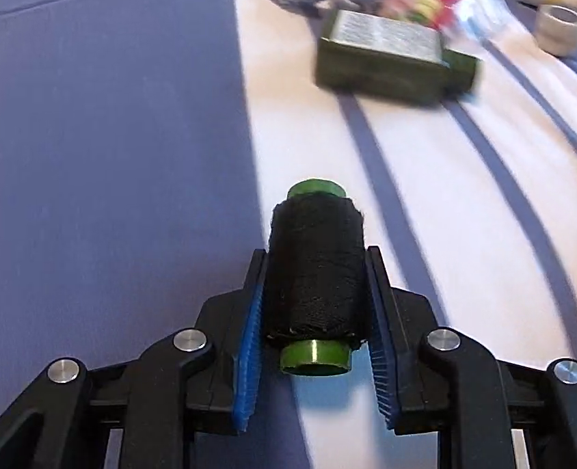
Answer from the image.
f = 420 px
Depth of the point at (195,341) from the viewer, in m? 0.081 metres.
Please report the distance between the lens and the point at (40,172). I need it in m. Maybe 0.165 metres.
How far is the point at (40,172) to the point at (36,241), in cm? I'd say 3.7 centimetres.
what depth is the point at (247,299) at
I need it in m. It's roughly 0.098 metres from the lens.
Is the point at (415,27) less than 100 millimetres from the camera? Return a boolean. False
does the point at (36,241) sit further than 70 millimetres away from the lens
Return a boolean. True
